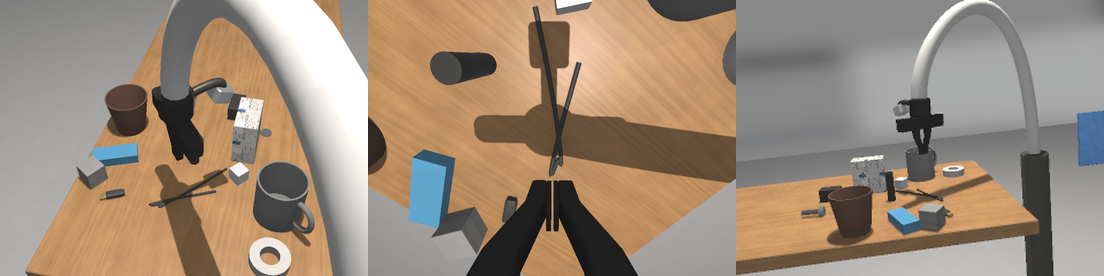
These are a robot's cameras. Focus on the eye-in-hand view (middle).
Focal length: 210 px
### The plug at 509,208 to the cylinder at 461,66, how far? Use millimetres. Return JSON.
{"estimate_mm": 176}

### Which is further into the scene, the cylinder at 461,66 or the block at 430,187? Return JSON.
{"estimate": "block"}

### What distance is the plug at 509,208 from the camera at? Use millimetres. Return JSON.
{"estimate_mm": 249}

